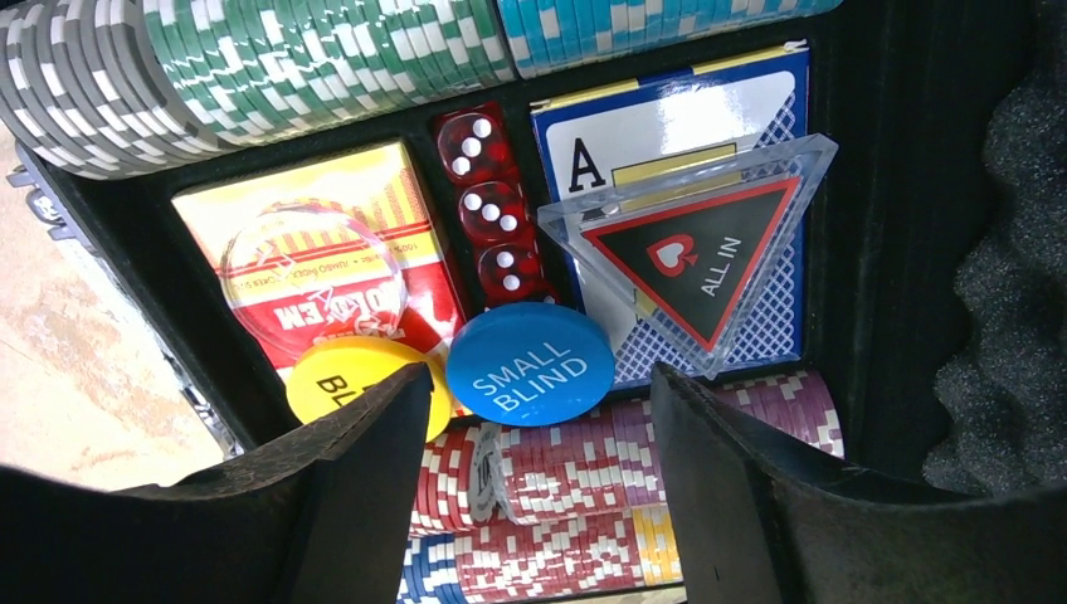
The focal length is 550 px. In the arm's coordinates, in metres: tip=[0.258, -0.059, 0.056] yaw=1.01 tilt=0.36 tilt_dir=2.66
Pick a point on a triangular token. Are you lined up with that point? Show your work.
Triangular token: pixel (687, 251)
Going straight down, the gripper lands at: (538, 384)
Error right in the picture: about 0.038 m
Error up in the picture: about 0.041 m
Picture right, in the arm's axes = (cos(yaw), sin(yaw)) = (cos(1.01), sin(1.01)) = (0.532, 0.847)
Picture up, in the arm's axes = (-sin(yaw), cos(yaw)) = (-0.847, 0.532)
Move = error right * picture right + error up * picture up = 0.038 * (0.532, 0.847) + 0.041 * (-0.847, 0.532) = (-0.015, 0.054) m
Goal = tip + move = (0.258, -0.059) + (-0.015, 0.054) = (0.243, -0.005) m
Distance to move = sqrt((-0.015)^2 + 0.054^2) = 0.056 m
Lined up (within 0.02 m)? 0.056 >= 0.02, so no
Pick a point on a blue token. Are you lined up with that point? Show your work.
Blue token: pixel (531, 359)
Going straight down, the gripper lands at: (538, 384)
Error right in the picture: about -0.002 m
Error up in the picture: about 0.009 m
Picture right, in the arm's axes = (cos(yaw), sin(yaw)) = (cos(1.01), sin(1.01)) = (0.532, 0.847)
Picture up, in the arm's axes = (-sin(yaw), cos(yaw)) = (-0.847, 0.532)
Move = error right * picture right + error up * picture up = -0.002 * (0.532, 0.847) + 0.009 * (-0.847, 0.532) = (-0.009, 0.003) m
Goal = tip + move = (0.258, -0.059) + (-0.009, 0.003) = (0.249, -0.056) m
Distance to move = sqrt((-0.009)^2 + 0.003^2) = 0.009 m
Lined up (within 0.02 m)? 0.009 < 0.02, so yes
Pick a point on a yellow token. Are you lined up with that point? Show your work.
Yellow token: pixel (354, 361)
Going straight down, the gripper lands at: (538, 384)
Error right in the picture: about -0.053 m
Error up in the picture: about 0.006 m
Picture right, in the arm's axes = (cos(yaw), sin(yaw)) = (cos(1.01), sin(1.01)) = (0.532, 0.847)
Picture up, in the arm's axes = (-sin(yaw), cos(yaw)) = (-0.847, 0.532)
Move = error right * picture right + error up * picture up = -0.053 * (0.532, 0.847) + 0.006 * (-0.847, 0.532) = (-0.033, -0.042) m
Goal = tip + move = (0.258, -0.059) + (-0.033, -0.042) = (0.225, -0.101) m
Distance to move = sqrt((-0.033)^2 + (-0.042)^2) = 0.053 m
Lined up (within 0.02 m)? 0.053 >= 0.02, so no
